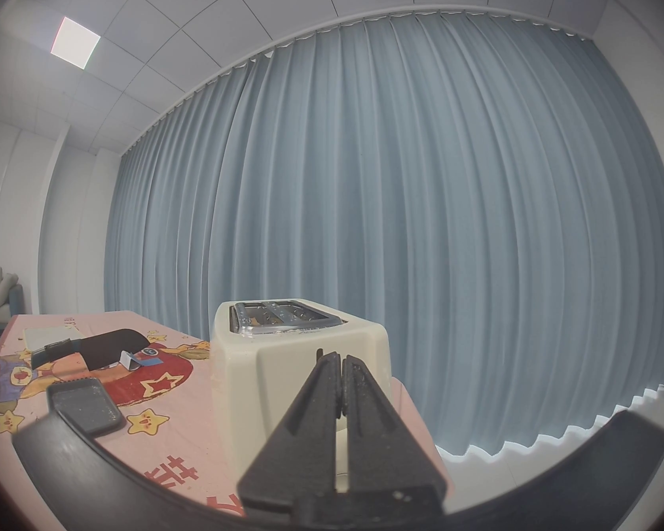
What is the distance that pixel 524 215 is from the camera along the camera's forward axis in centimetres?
64.3

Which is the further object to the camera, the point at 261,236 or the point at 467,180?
the point at 261,236

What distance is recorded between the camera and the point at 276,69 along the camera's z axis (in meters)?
1.16

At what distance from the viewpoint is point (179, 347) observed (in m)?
0.46

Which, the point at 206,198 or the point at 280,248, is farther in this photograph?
the point at 206,198

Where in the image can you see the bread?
(260,316)

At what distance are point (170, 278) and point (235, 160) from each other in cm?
106.0

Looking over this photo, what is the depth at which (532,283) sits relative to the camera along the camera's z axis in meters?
0.63

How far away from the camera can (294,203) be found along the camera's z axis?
1.01 meters

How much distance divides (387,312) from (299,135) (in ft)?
3.38

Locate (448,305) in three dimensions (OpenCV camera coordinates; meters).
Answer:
(0.480, 0.173, 0.770)

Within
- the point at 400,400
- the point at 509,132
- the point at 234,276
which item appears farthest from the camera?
the point at 234,276

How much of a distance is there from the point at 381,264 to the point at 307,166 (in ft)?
2.03

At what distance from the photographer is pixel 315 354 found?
11.9 cm

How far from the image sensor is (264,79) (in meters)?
1.14

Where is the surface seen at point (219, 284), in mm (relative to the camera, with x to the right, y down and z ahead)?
(-673, 117, 1145)

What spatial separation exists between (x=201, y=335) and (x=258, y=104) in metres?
1.61

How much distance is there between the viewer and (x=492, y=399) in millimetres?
681
